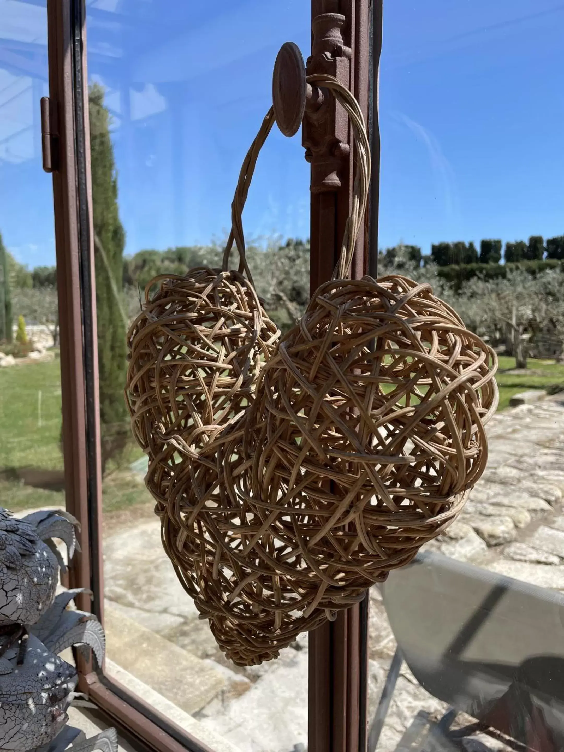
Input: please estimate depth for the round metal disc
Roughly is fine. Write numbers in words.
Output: nineteen inches
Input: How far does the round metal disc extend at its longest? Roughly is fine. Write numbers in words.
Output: two inches
